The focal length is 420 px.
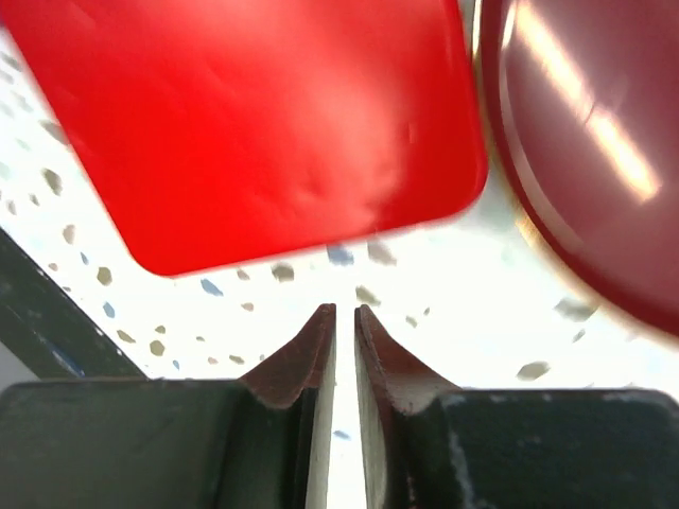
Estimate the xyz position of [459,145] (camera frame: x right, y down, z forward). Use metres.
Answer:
(0.041, -0.042, 0.153)

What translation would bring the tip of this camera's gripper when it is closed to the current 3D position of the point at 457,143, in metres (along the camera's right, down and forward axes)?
(0.042, -0.061, 0.004)

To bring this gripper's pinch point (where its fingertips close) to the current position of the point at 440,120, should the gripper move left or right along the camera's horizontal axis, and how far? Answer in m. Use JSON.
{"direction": "right", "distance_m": 0.035}

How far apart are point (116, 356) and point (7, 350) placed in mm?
132

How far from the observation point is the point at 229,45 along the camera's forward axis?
157 millimetres

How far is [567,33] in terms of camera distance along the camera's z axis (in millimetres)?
177

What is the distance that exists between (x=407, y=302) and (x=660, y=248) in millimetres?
132

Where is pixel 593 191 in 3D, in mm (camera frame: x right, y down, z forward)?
(119, -34, 200)

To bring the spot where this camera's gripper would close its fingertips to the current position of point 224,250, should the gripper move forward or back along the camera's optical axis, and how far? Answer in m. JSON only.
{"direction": "forward", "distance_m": 0.050}

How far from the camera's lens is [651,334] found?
216 millimetres

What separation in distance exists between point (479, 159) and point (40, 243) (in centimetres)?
34.4

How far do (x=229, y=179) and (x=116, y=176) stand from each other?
0.202 ft

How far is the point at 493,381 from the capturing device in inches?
10.28

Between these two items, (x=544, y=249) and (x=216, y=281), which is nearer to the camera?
(x=544, y=249)

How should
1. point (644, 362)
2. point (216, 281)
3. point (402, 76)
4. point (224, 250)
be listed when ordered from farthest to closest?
point (216, 281), point (644, 362), point (224, 250), point (402, 76)

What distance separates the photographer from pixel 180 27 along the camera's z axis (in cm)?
15.9

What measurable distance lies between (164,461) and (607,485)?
3.2cm

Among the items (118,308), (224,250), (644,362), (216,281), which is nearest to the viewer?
(224,250)

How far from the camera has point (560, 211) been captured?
0.208 meters

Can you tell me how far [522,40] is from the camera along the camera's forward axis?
0.183m

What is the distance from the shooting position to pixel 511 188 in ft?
0.693

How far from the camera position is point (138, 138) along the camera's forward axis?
184mm

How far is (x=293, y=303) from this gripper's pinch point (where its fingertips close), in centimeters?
13.8

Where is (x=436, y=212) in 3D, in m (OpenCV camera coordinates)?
(0.035, -0.019, 0.167)

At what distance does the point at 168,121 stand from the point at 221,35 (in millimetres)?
44

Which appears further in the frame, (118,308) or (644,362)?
(118,308)

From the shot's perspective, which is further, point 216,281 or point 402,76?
point 216,281
